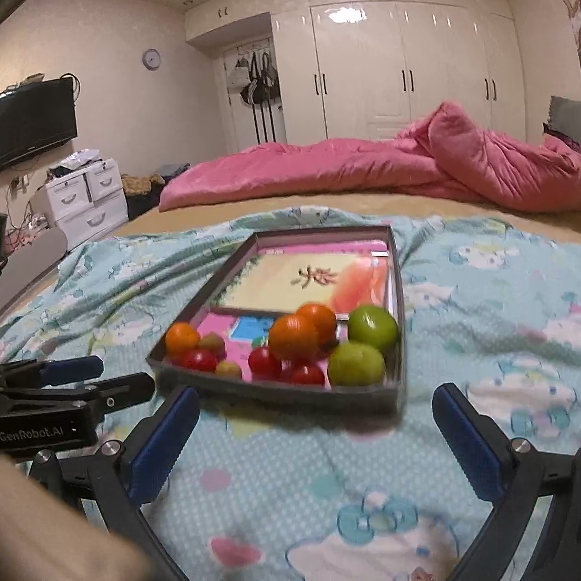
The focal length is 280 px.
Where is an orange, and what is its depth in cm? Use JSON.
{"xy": [293, 336], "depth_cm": 21.0}
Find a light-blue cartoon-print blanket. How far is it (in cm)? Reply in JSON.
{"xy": [554, 338], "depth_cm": 20.0}
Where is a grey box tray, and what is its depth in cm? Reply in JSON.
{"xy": [365, 399], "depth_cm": 18.5}
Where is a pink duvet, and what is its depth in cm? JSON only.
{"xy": [442, 155], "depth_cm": 61.5}
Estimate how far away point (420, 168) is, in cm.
66.3
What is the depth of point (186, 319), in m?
0.294
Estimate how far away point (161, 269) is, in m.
0.432
